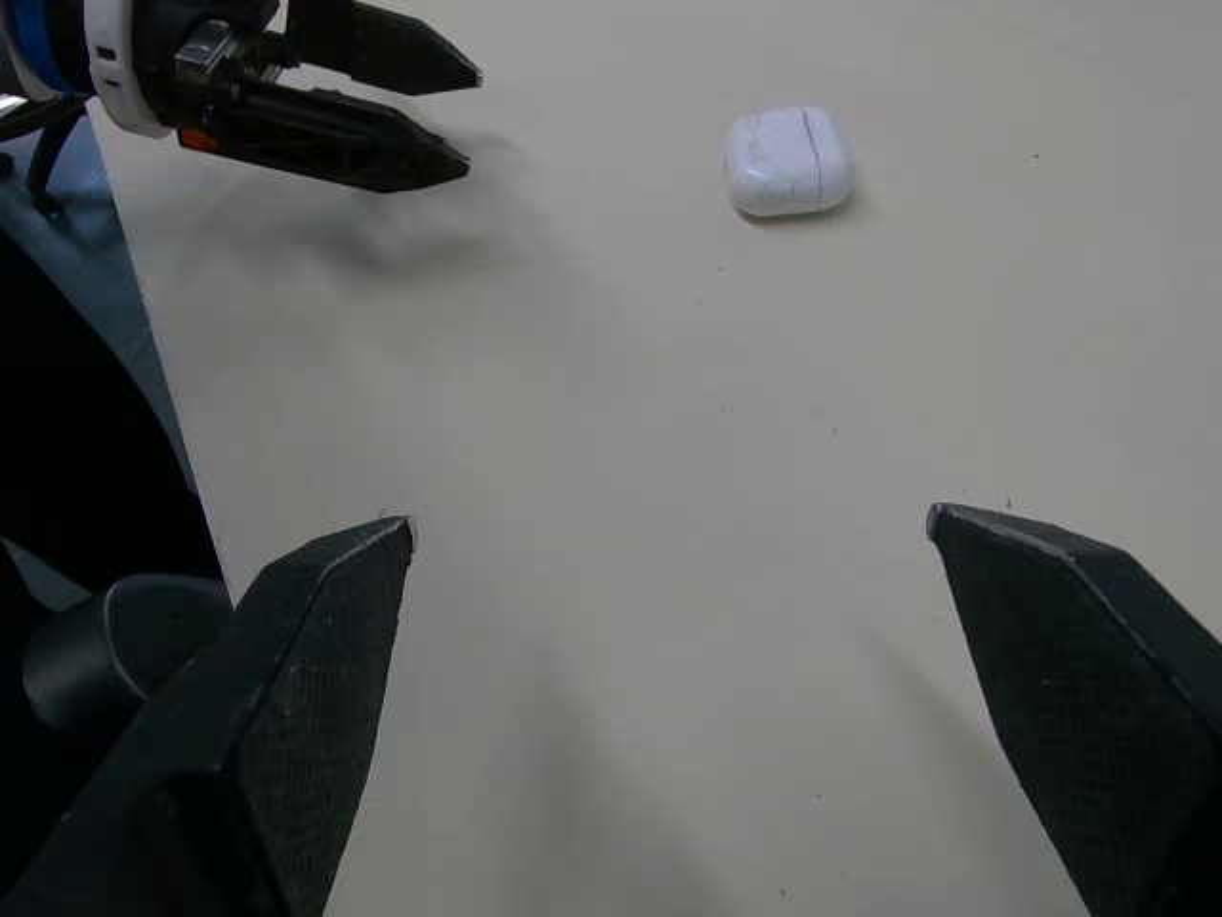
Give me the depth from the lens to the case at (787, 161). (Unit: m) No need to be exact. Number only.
0.26
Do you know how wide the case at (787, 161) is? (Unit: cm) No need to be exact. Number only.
4
